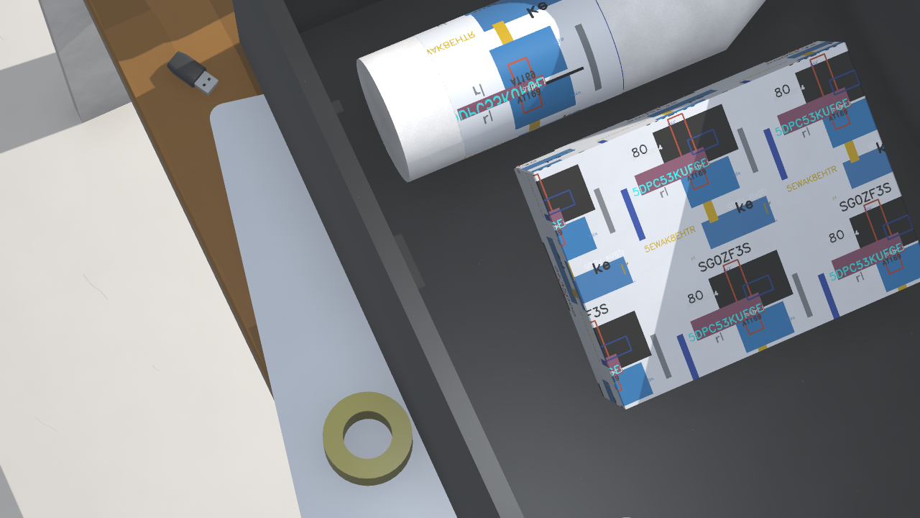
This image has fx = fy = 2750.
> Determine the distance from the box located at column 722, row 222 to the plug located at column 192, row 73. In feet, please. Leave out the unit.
1.3
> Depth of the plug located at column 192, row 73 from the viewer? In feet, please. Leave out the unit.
6.1
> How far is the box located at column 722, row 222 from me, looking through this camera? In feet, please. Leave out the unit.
5.7
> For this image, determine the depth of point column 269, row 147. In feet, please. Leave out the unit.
6.1
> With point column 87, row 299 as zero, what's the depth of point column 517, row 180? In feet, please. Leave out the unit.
-2.1
